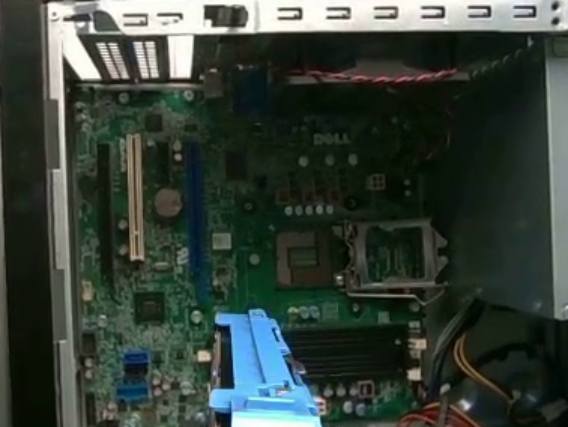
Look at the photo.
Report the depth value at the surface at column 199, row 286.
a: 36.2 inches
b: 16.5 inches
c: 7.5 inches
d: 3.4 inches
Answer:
b
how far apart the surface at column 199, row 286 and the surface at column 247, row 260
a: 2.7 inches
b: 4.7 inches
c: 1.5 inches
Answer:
c
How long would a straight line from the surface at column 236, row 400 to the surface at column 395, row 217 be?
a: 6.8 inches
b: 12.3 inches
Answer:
b
